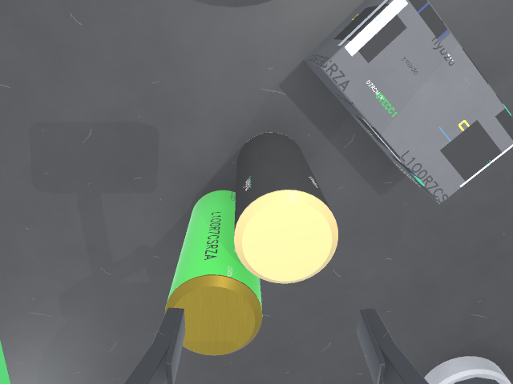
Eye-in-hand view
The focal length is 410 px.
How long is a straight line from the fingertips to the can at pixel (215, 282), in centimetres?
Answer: 4.4
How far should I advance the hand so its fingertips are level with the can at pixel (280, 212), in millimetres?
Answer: 33
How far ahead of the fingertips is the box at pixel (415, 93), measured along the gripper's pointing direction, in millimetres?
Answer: 97
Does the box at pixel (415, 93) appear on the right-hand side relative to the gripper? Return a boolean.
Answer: True
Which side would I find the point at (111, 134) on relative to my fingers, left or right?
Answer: left
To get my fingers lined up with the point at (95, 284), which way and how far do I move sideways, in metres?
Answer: left: 0.147
